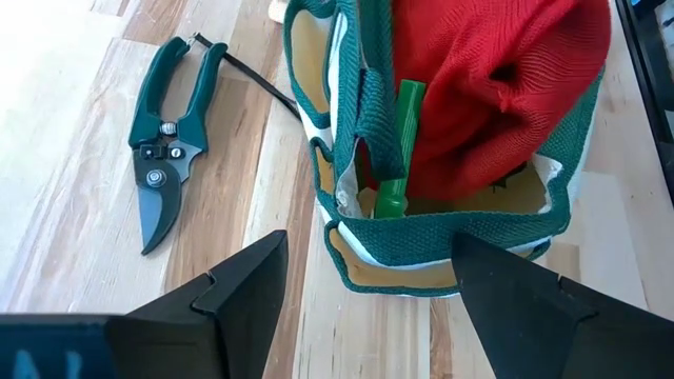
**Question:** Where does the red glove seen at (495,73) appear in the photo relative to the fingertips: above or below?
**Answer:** Above.

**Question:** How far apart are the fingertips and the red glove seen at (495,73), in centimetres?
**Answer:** 8.0cm.

